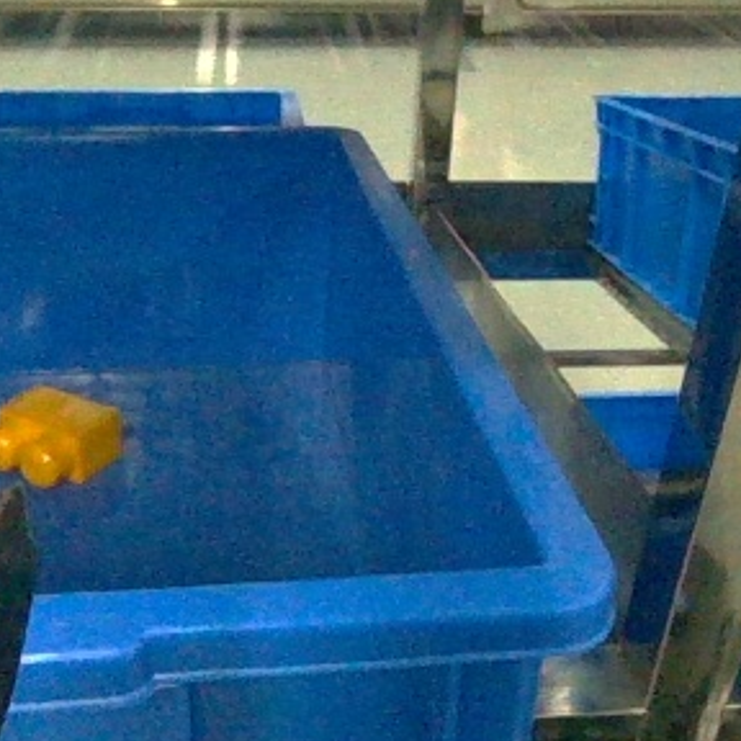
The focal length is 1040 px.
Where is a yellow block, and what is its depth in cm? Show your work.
Pixel: (50, 433)
Endpoints: (33, 487), (71, 394)
Apparent span = sqrt((71 - 33)**2 + (487 - 394)**2) = 100 px
Real span ~ 6.0 cm
Depth = focal length * real span / apparent span = 1040 * 6.0 / 100 = 62.4 cm
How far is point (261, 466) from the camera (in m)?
0.602
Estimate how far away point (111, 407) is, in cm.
60.4
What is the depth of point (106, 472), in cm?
59.4
